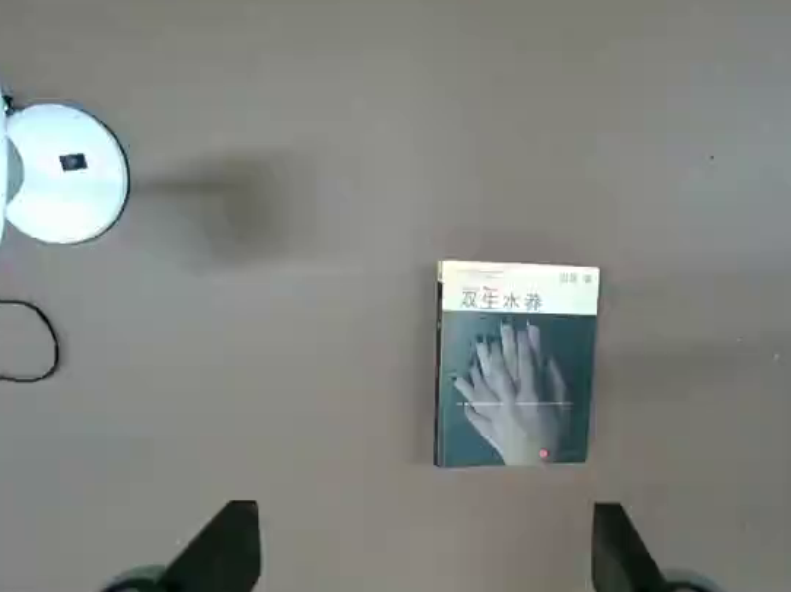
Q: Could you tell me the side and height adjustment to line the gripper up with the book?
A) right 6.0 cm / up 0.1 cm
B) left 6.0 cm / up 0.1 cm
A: A
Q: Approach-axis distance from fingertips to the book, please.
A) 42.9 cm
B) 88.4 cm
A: A
